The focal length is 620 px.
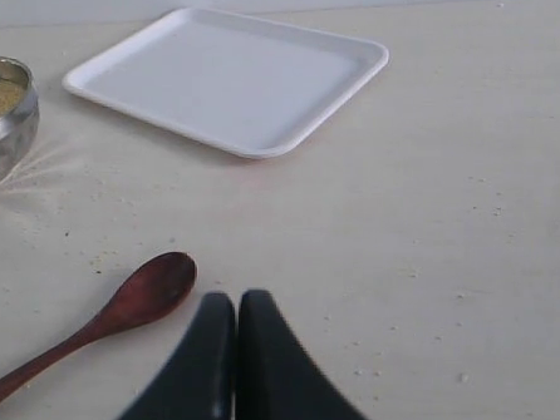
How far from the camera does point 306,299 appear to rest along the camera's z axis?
0.356 metres

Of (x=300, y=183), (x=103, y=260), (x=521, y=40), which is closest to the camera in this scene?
(x=103, y=260)

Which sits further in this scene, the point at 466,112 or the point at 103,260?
the point at 466,112

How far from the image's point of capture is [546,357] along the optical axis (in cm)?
31.6

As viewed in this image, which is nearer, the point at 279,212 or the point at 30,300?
the point at 30,300

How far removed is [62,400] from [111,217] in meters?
0.141

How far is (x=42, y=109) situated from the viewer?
0.548m

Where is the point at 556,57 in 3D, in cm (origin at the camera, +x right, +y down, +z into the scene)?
(23.0, -12.9, 53.1)

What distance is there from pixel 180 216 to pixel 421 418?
0.659ft

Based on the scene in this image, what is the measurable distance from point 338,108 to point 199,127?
0.374 ft

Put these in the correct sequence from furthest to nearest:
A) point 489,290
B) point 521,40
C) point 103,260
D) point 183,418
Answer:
point 521,40, point 103,260, point 489,290, point 183,418

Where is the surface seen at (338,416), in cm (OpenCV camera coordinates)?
(0.7, 2.5, 7.8)

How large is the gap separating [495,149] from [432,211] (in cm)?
8.0

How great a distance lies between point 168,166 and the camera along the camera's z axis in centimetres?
46.5

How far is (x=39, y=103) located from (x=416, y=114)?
1.106 feet

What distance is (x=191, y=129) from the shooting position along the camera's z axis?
1.594 ft

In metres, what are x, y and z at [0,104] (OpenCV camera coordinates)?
(-0.218, -0.082, 0.469)

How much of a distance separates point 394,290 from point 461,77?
24.3 centimetres

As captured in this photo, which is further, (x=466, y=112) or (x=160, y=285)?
(x=466, y=112)

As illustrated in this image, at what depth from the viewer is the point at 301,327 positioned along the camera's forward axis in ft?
1.119

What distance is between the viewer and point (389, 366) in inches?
12.56

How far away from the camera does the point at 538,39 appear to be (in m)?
0.556

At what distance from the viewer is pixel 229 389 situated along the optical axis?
0.086 meters
